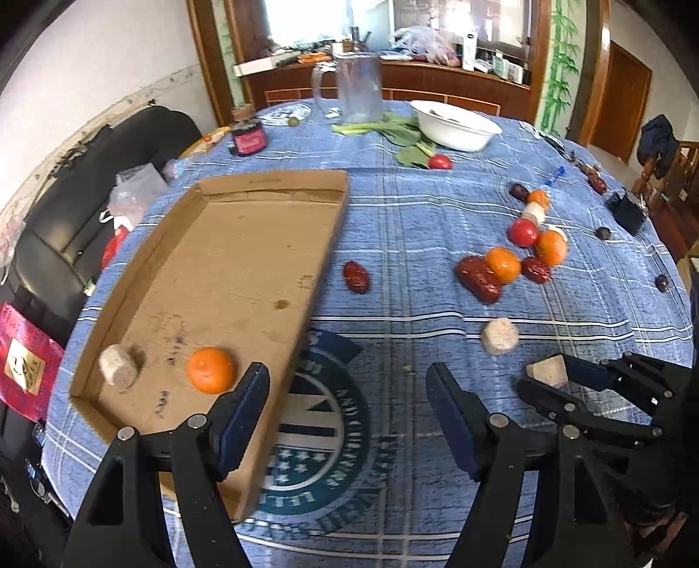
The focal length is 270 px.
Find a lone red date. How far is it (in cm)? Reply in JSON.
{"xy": [356, 277], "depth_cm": 20.9}
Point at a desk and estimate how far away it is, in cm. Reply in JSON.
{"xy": [393, 271], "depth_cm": 22.7}
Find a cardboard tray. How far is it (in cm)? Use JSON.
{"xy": [244, 279], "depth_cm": 22.9}
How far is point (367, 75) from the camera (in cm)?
33.2
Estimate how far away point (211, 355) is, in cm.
16.1
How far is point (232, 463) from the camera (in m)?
0.065
